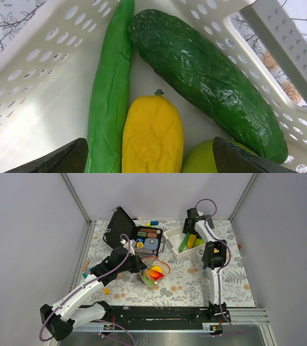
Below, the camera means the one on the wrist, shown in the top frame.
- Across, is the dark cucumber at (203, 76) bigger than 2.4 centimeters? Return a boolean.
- True
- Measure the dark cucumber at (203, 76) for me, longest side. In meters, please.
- That's around 0.151 meters.
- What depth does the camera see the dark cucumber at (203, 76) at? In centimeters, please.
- Somewhere near 15.2 centimeters.
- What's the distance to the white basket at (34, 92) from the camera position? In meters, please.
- Somewhere near 0.174 meters.
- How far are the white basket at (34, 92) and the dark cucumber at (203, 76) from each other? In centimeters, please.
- Roughly 13.0 centimeters.
